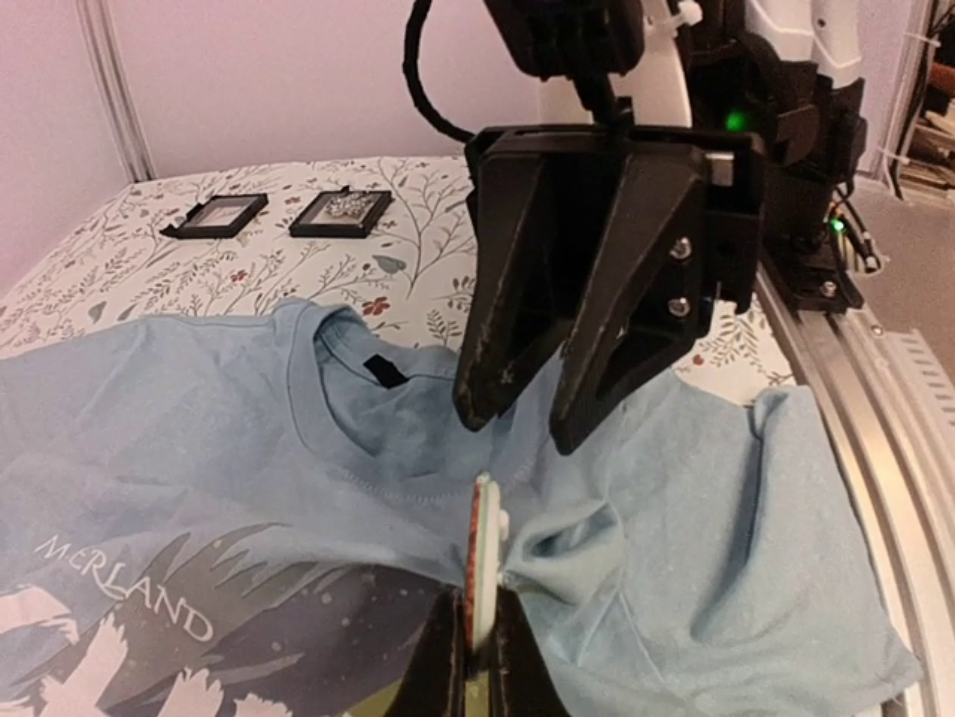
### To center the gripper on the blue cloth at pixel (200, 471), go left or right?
left

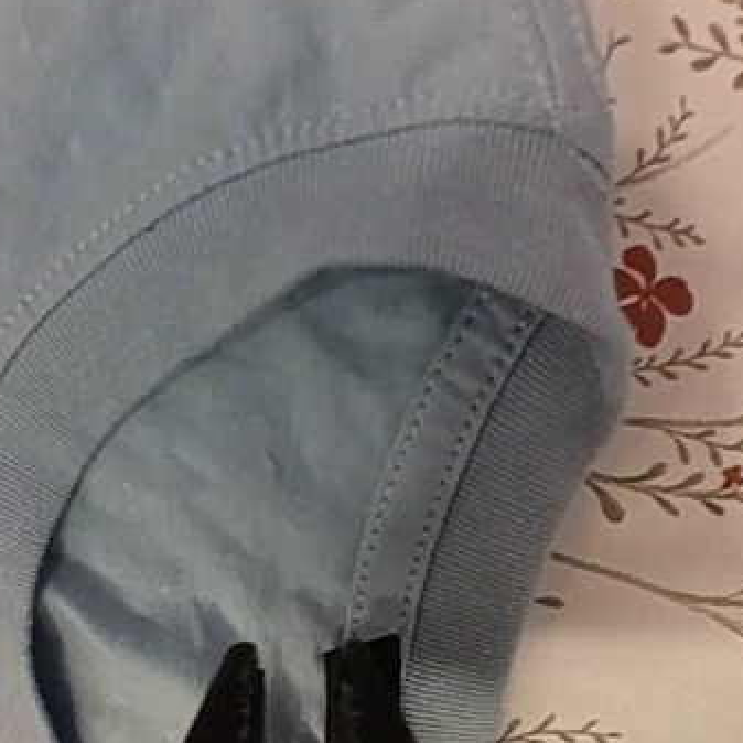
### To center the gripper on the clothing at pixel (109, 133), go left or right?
left

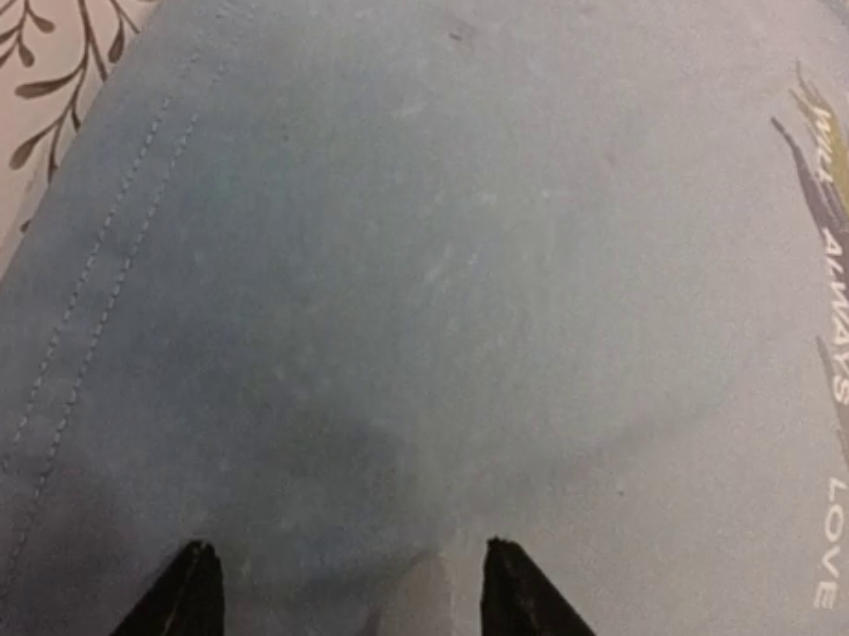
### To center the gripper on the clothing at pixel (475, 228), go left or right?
right

